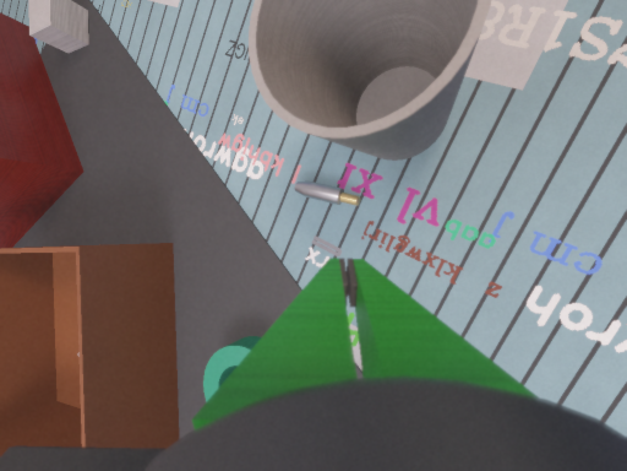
**Question:** How far away from the fingertips is the block at 59,23? Answer in inches.
**Answer:** 12.3

**Question:** lateral offset of the cup at 365,68 from the gripper fingers? Answer in inches. Count right as positive.
**Answer:** 0.5

**Question:** Fingertips to the bin at 109,346, what's the distance? Answer in inches.
**Answer:** 6.4

**Question:** How far to the side of the end effector does the point at 247,290 lie? Answer in inches. Positive means right.
**Answer:** -2.2

